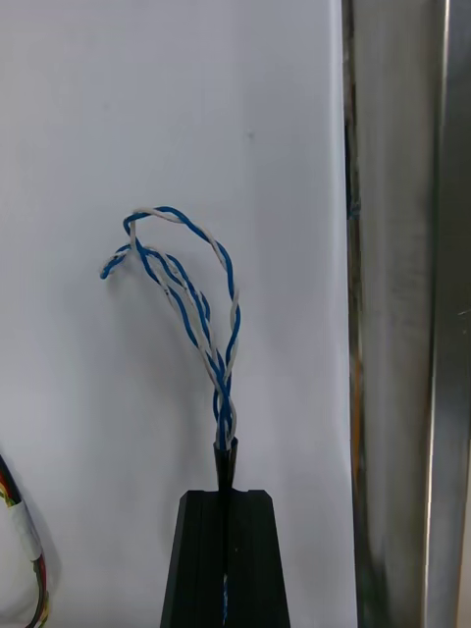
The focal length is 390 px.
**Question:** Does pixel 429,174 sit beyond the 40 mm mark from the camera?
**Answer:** Yep

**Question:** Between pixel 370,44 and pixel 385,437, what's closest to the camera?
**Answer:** pixel 370,44

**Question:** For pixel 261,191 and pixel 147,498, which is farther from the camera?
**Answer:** pixel 147,498

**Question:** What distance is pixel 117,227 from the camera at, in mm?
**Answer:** 111

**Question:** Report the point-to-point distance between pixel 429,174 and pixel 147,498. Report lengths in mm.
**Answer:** 136

